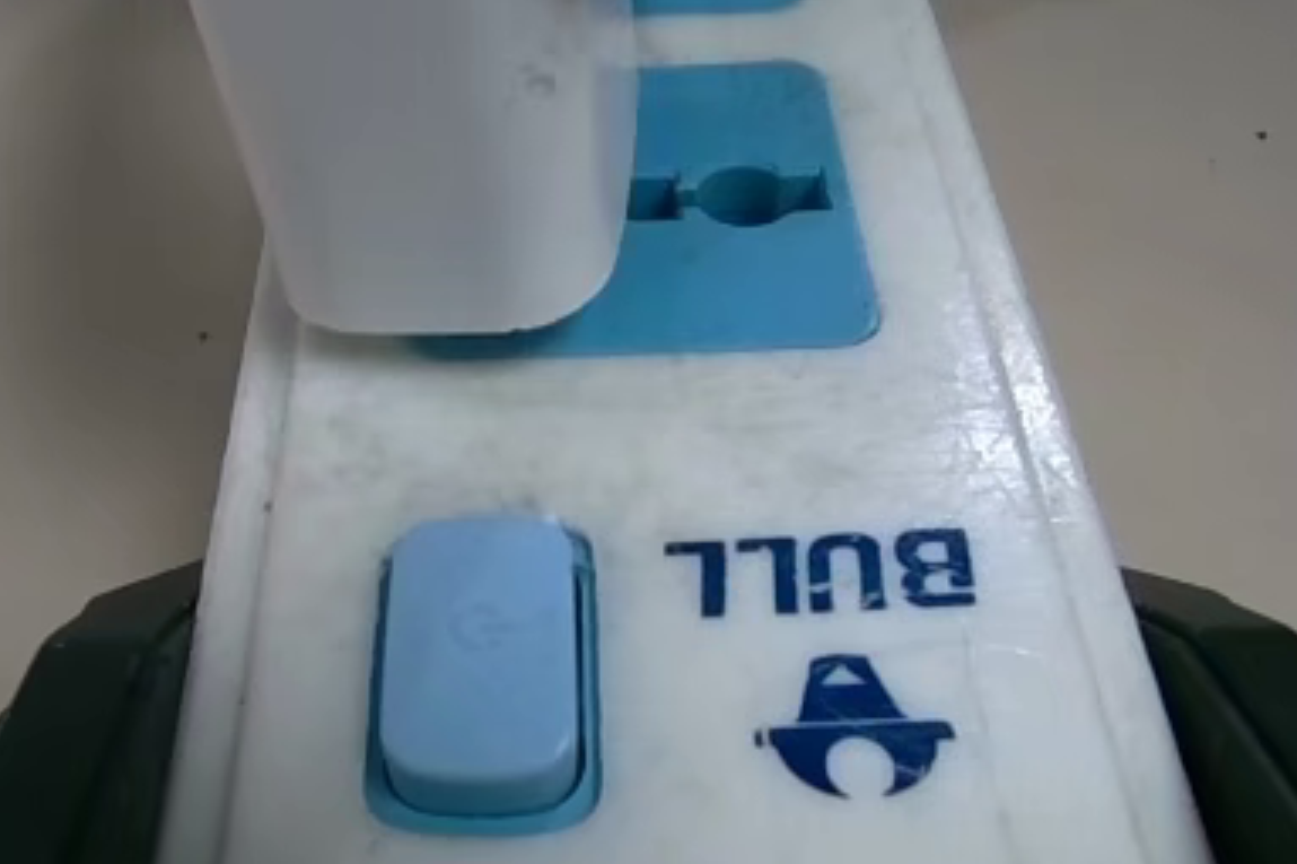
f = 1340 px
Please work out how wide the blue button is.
12 mm
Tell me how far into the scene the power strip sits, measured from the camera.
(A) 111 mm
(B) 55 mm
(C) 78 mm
C
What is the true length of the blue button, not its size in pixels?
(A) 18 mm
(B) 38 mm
A
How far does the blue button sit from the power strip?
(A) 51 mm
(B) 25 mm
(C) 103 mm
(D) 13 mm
D
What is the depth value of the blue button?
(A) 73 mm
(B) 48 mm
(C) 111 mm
A
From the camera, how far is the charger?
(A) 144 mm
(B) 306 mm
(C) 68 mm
C
